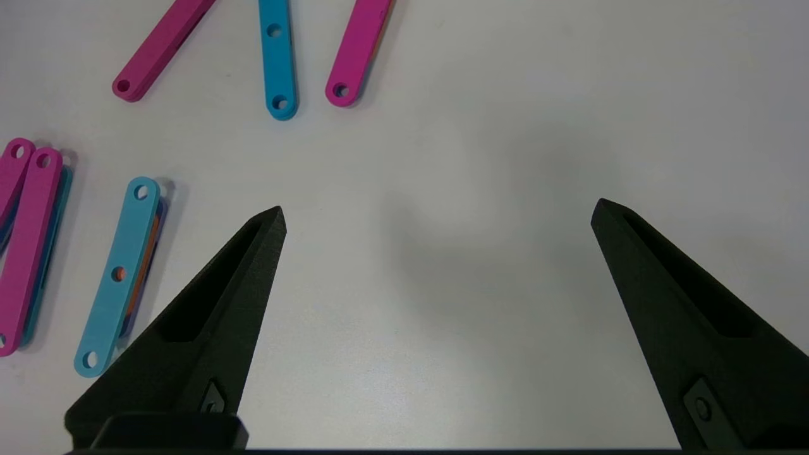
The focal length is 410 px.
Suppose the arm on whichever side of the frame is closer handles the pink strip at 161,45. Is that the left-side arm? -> yes
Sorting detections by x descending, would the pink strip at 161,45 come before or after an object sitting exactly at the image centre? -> after
